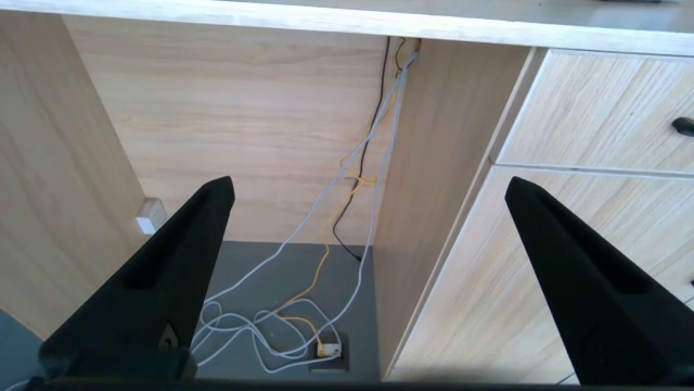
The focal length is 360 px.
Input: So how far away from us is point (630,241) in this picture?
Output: 47.8 cm or so.
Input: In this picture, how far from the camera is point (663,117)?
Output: Around 33.5 cm.
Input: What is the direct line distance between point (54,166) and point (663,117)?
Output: ~101.0 cm
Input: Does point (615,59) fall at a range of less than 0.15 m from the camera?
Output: No.
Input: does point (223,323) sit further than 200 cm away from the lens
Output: No.
